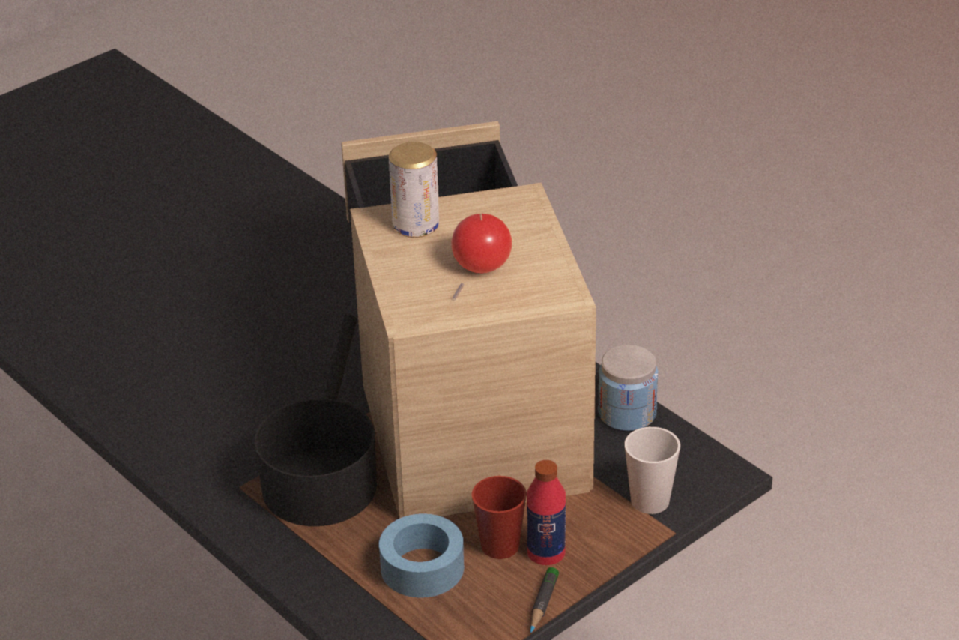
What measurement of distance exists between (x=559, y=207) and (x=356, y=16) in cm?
111.7

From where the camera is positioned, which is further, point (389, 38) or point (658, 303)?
point (389, 38)

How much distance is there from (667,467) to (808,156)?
2404mm

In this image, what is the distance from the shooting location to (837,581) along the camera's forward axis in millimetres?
3832

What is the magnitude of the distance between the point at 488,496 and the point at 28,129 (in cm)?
138.6

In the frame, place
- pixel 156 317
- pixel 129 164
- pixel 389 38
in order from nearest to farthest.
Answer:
1. pixel 156 317
2. pixel 129 164
3. pixel 389 38

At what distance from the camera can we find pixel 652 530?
2799 millimetres

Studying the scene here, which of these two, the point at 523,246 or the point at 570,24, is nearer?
the point at 523,246

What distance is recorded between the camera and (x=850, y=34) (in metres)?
5.505

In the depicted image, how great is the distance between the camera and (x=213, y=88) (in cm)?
535.3

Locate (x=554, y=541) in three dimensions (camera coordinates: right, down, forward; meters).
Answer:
(0.102, 0.301, 2.725)

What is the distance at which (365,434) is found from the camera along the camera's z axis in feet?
9.464

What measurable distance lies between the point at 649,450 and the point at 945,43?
2.973m

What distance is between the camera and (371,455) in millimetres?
2818

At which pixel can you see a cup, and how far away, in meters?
(499, 515), 2.697 meters

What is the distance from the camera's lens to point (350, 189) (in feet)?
9.951

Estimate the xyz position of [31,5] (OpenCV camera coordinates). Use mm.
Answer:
(-1243, -872, 5563)

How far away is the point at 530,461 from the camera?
2.806 m

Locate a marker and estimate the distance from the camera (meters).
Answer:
(544, 596), 2.678 meters
